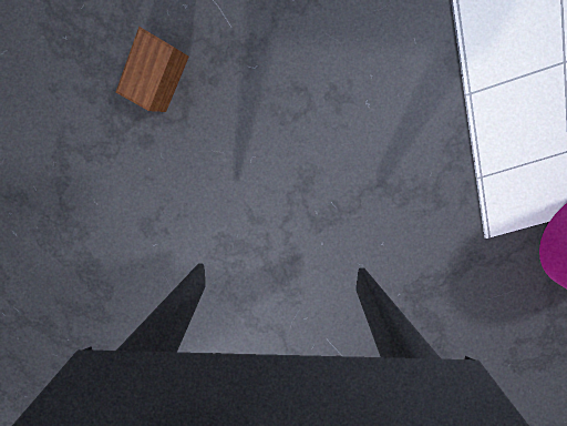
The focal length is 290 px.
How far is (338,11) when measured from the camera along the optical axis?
0.157 m

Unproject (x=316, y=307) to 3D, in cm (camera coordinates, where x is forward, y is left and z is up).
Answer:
(21.4, -2.4, -6.9)

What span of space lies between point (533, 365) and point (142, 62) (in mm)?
331

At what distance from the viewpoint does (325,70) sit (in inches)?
6.54

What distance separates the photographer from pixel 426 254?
0.650 feet

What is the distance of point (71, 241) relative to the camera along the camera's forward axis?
20.4cm

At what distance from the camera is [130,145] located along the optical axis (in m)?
0.182

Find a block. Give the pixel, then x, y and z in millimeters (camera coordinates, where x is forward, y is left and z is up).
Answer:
(151,72), at (146, 66, 70)

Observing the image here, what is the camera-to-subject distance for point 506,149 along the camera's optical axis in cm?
17.4

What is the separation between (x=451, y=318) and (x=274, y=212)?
15.1 centimetres

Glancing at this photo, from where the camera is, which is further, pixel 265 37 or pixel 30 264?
pixel 30 264

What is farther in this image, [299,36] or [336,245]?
[336,245]

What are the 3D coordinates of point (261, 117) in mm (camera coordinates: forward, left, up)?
(175, 13, 57)

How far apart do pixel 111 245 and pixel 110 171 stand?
0.053m

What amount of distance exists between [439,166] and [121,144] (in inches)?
7.77

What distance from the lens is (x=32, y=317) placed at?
0.224m

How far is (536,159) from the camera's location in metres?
0.176

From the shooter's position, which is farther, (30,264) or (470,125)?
(30,264)
